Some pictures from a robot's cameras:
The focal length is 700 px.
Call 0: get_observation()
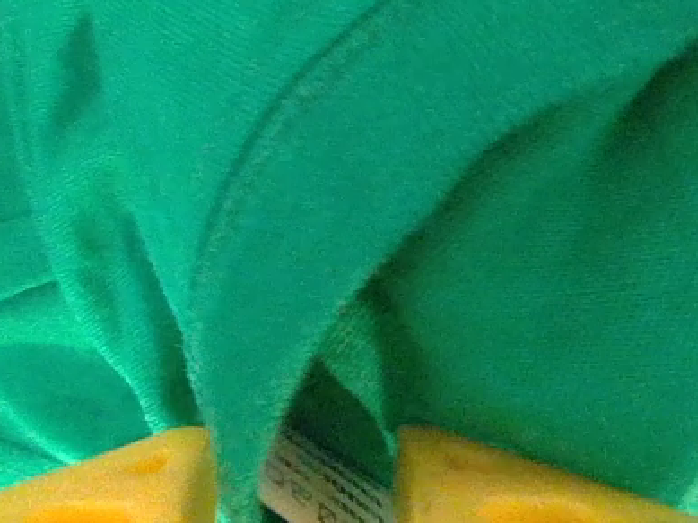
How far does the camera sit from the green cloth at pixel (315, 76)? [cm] 6.5 cm
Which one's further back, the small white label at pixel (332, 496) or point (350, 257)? the small white label at pixel (332, 496)
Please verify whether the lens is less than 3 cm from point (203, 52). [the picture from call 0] no
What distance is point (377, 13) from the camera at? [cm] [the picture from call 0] 6.3 cm
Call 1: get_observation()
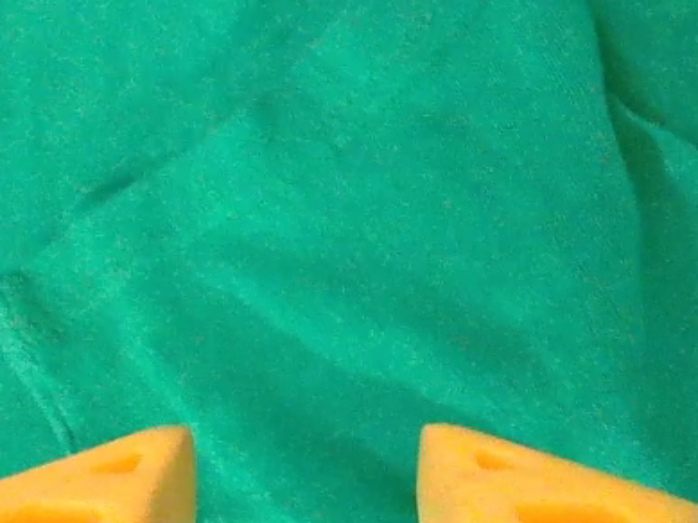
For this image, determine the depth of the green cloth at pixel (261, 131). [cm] 16.6 cm
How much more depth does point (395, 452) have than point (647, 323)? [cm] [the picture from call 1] 2.3 cm
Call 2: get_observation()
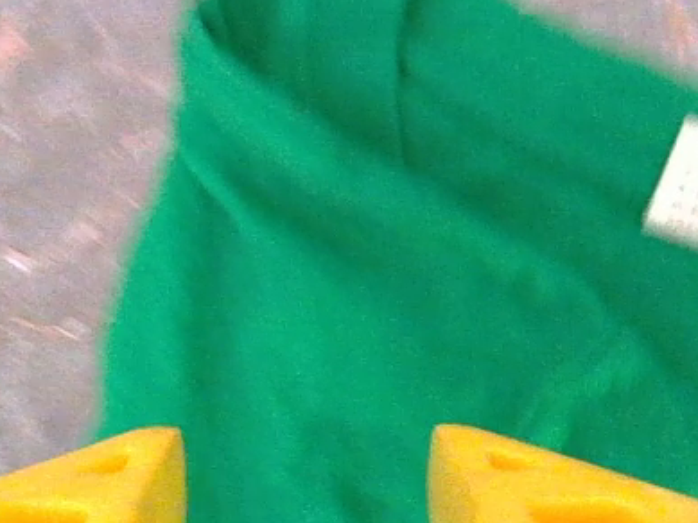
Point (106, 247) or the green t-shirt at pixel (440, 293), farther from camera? point (106, 247)
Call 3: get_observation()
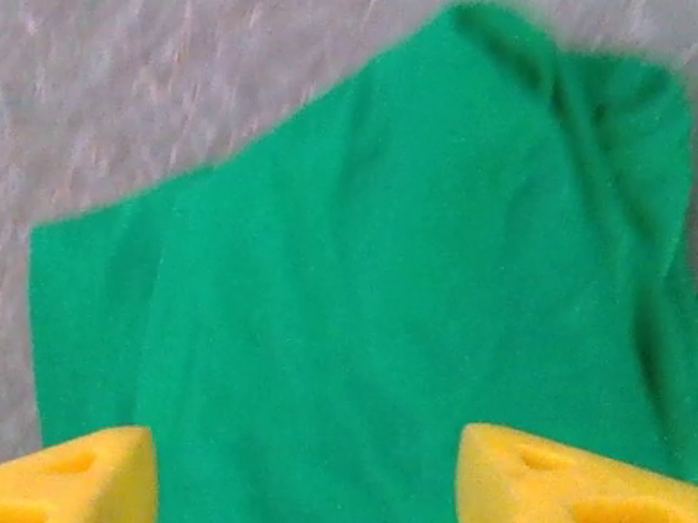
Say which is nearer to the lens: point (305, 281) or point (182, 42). point (305, 281)
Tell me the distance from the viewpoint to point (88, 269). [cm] 26.8 cm
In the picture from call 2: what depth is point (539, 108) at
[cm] 14.0 cm
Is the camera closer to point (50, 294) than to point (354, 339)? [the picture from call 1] no
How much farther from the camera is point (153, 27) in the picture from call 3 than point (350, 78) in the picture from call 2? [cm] 12.1 cm
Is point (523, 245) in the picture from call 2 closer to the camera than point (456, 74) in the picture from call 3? yes
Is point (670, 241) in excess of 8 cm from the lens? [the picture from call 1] yes
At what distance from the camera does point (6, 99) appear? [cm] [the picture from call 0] 12.5 cm
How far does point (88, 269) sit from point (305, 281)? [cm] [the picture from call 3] 11.0 cm
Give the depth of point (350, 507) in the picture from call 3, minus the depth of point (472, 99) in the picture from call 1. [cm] 5.1 cm
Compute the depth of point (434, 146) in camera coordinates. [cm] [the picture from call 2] 14.6 cm
